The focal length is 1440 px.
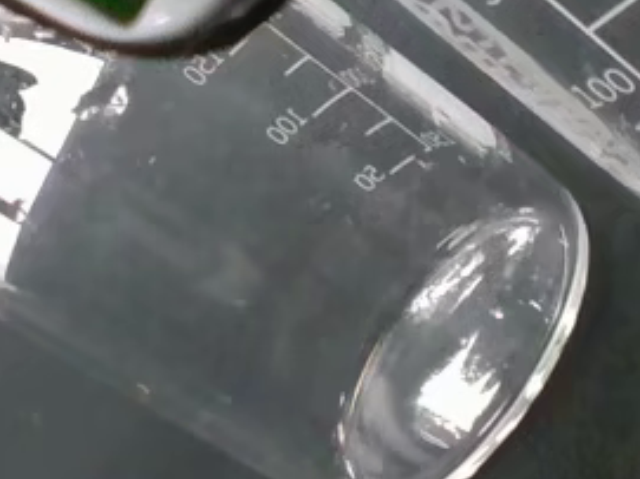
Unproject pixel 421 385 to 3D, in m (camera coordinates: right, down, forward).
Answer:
(0.015, 0.022, 0.218)

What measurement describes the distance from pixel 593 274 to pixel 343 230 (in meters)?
0.036

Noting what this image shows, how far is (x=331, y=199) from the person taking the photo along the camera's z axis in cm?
20.3

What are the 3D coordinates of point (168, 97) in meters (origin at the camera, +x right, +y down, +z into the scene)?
(-0.019, -0.018, 0.187)

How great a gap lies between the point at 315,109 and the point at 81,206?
0.034 metres

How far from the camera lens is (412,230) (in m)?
0.210

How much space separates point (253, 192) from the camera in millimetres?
198

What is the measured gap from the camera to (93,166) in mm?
189

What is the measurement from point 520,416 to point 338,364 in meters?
0.031

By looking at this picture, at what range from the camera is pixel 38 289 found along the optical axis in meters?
0.196

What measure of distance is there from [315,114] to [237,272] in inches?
0.99

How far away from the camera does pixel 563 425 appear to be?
0.190m

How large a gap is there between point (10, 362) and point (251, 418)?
0.268 m

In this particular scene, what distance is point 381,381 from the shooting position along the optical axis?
22.1 cm

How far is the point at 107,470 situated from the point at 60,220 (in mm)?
151

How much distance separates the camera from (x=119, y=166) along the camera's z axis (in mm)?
190

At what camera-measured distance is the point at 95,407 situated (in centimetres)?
36.6

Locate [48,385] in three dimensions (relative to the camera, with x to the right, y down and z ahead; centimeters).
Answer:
(-7.7, 4.2, 41.3)
